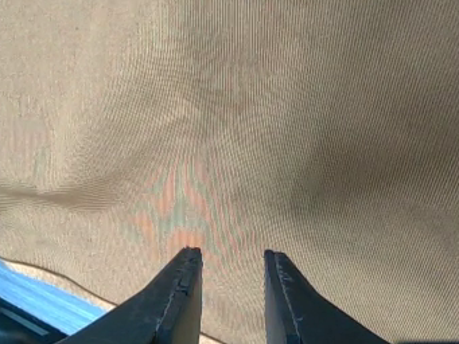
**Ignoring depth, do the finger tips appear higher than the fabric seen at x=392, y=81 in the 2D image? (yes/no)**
No

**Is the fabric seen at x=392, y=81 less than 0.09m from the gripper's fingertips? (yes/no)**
Yes

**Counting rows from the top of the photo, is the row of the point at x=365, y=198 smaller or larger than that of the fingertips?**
Smaller

